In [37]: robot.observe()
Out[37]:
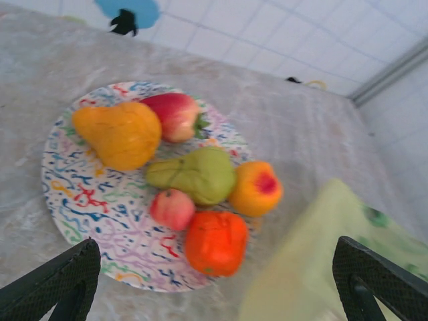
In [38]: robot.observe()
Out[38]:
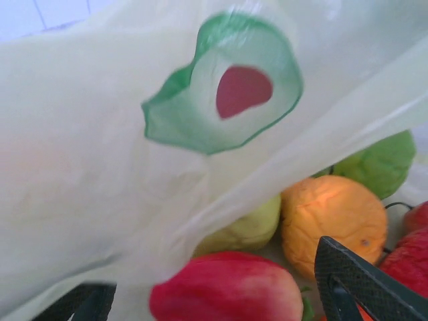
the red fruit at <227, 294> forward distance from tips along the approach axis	0.01 m
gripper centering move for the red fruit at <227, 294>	Right 0.01 m, down 0.04 m
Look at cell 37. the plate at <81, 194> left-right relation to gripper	Left
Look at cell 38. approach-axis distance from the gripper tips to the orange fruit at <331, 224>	0.04 m
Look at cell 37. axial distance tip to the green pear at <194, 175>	0.15 m
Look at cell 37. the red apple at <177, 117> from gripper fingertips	0.21 m
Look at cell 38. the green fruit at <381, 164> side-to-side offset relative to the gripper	Right 0.11 m
